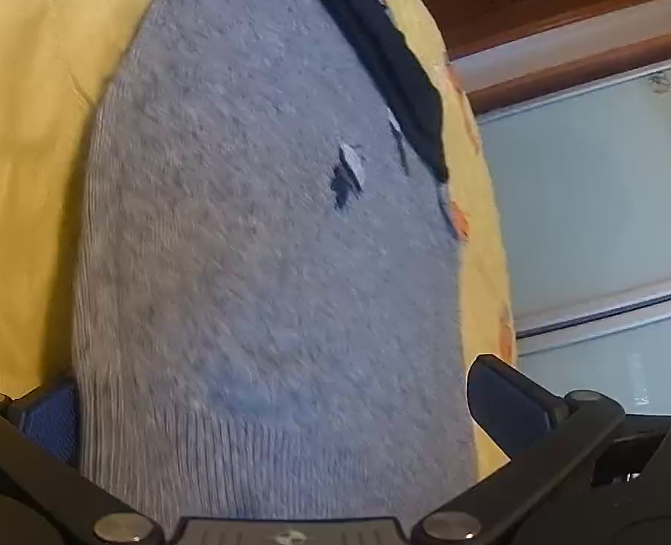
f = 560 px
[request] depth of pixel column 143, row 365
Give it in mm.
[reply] The camera sees pixel column 143, row 365 at a depth of 155 mm.
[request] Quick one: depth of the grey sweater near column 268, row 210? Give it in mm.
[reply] In this image, the depth of the grey sweater near column 268, row 210 is roughly 243 mm.
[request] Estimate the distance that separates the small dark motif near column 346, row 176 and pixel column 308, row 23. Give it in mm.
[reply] The distance from the small dark motif near column 346, row 176 to pixel column 308, row 23 is 108 mm.
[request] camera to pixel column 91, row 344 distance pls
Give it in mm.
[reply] Relative to the camera, pixel column 91, row 344 sits at a depth of 137 mm.
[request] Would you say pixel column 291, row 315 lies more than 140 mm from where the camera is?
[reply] Yep.
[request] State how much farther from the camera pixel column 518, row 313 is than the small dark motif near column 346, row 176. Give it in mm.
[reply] Relative to the camera, pixel column 518, row 313 is deeper than the small dark motif near column 346, row 176 by 959 mm.
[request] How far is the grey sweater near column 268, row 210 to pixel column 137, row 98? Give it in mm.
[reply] The vector from the grey sweater near column 268, row 210 to pixel column 137, row 98 has a length of 84 mm.
